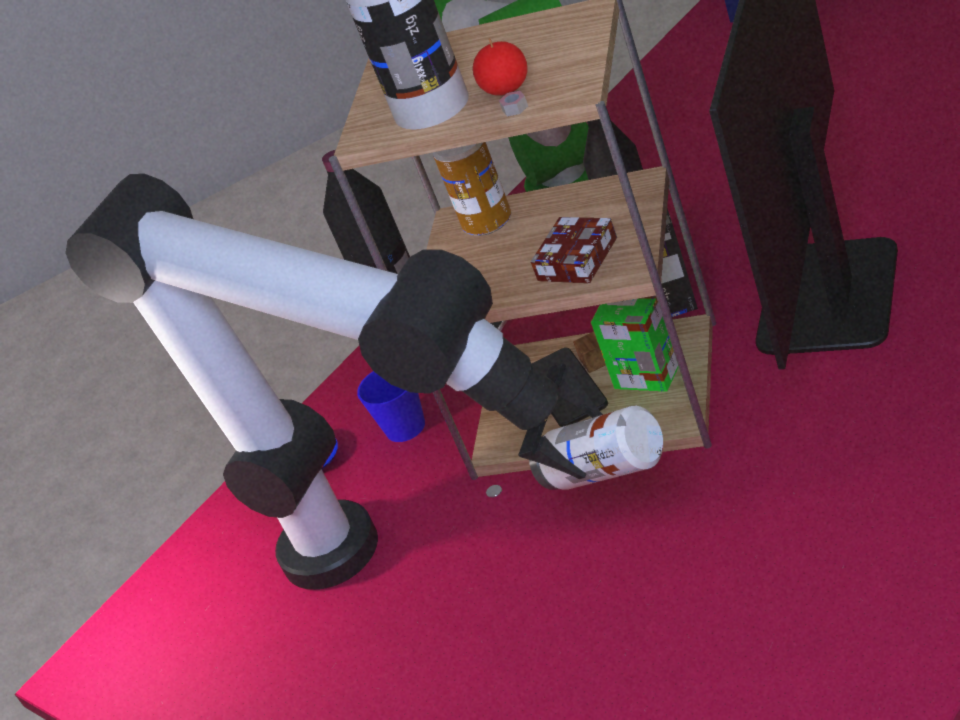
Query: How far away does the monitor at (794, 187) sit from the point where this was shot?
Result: 1.97 m.
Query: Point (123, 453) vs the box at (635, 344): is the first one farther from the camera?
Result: Yes.
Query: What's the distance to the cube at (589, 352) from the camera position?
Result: 2.13 m.
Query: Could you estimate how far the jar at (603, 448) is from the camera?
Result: 1.66 m.
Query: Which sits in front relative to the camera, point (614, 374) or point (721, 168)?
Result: Point (614, 374).
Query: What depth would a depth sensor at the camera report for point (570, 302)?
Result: 1.88 m.
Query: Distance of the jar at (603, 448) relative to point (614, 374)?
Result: 0.44 m.
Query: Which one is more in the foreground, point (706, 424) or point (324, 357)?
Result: Point (706, 424).
